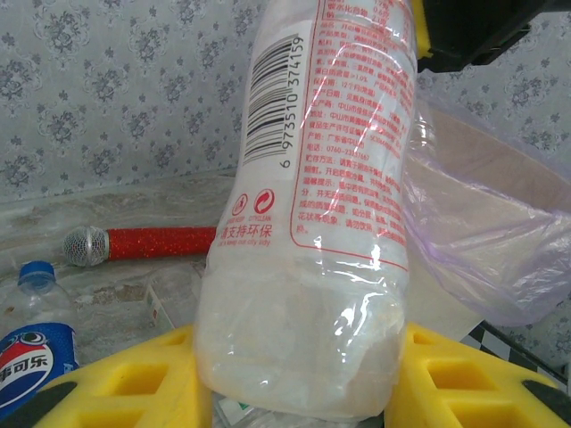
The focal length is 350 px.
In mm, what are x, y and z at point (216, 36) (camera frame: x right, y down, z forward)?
(-127, -308, 600)

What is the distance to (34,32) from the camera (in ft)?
1.371

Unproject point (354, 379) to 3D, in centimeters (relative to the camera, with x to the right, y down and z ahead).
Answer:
(1.2, 3.1, 6.6)

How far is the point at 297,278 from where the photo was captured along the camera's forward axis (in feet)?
0.227

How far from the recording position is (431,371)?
0.068 m

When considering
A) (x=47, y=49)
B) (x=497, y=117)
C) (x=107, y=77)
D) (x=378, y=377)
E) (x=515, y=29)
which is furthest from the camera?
(x=497, y=117)

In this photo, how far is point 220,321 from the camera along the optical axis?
2.80 inches

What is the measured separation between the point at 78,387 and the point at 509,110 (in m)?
0.693

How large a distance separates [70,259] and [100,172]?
220mm

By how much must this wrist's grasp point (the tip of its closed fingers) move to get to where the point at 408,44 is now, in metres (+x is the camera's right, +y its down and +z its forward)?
(0.033, -0.084, 0.007)

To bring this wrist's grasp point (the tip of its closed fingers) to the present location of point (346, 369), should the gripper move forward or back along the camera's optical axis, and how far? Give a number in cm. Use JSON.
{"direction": "back", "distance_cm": 2.7}

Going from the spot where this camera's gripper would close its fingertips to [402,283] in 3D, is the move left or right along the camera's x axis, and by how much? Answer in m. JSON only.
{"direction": "right", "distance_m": 0.024}

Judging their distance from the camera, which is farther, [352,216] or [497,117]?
[497,117]

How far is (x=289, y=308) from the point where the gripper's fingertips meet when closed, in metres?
0.030

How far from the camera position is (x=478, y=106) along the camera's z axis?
0.610m

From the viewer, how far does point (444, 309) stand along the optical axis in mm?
255

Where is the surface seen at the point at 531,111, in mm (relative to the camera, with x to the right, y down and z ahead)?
(394, -169, 564)

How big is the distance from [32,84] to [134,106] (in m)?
0.143

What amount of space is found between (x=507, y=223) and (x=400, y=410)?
0.171 m

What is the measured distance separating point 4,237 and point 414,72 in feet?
1.689

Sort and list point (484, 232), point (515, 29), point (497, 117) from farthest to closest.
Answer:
point (497, 117) > point (484, 232) > point (515, 29)

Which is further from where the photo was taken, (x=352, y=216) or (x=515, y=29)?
(x=515, y=29)

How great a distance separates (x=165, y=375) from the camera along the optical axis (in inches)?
2.61

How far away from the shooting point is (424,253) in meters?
0.215

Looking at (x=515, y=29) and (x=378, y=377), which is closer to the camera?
(x=378, y=377)

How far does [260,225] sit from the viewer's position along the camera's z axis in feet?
0.247

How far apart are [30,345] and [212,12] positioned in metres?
0.531
